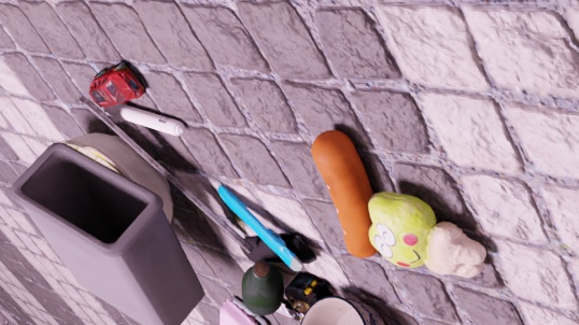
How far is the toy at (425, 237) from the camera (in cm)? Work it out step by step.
Edge pixels: (367, 230), (486, 253)
Actual size ≈ 11.0 cm
Apparent size = √((486 - 367)² + (253 - 230)²) = 121 px
Focal length ≈ 990 px
Depth = focal length · actual size / apparent size = 990 · 11.0 / 121 = 90.0 cm
